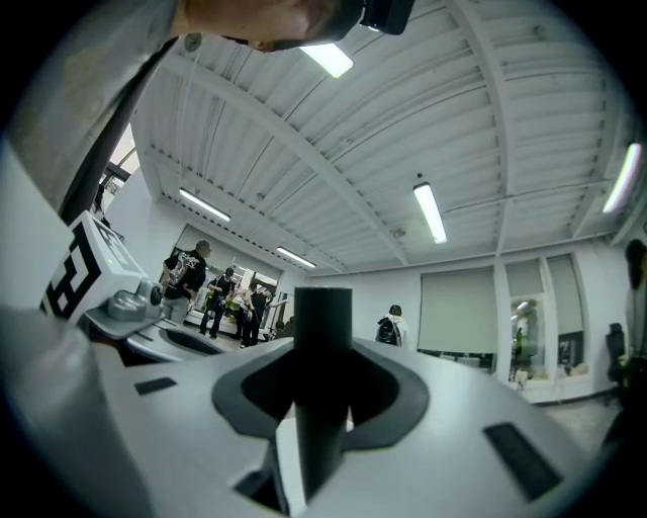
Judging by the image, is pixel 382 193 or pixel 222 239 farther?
pixel 222 239

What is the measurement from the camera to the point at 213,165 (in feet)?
6.35

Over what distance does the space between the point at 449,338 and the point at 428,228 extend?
7.065 ft

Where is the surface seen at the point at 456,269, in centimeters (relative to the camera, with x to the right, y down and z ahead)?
(277.6, 17.7, 263.3)

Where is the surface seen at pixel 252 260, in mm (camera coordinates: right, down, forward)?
(-2273, -22, 4530)

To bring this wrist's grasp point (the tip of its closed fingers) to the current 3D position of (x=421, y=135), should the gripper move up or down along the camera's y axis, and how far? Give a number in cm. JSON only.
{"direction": "up", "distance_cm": 132.7}

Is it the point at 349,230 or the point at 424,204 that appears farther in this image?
the point at 349,230

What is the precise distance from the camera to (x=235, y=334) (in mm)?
3827

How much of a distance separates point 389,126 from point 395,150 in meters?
0.27

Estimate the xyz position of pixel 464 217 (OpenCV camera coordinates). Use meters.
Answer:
(2.178, -0.690, 1.838)

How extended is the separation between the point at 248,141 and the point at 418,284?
4.05 meters

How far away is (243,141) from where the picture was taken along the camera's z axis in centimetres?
154.7

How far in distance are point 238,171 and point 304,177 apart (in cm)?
112.1

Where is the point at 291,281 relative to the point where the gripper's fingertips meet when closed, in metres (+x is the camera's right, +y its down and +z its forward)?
(-1.113, 0.645, 4.979)

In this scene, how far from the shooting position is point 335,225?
2897 millimetres

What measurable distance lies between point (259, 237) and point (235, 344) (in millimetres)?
2876

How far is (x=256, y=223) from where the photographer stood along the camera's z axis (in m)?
3.10

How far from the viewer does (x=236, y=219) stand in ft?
10.98

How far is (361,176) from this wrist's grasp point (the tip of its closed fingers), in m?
2.10

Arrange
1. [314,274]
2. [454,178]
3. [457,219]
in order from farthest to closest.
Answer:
[314,274] → [457,219] → [454,178]

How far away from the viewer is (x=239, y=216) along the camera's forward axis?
3.21m

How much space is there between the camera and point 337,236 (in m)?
3.25

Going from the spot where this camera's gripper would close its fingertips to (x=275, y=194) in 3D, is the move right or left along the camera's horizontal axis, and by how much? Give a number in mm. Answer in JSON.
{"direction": "left", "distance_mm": 833}

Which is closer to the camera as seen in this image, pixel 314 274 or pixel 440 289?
pixel 440 289

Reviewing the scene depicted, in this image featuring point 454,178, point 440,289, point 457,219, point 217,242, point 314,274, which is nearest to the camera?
point 454,178

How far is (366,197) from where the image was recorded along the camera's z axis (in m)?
2.11

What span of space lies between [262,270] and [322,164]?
3936 mm
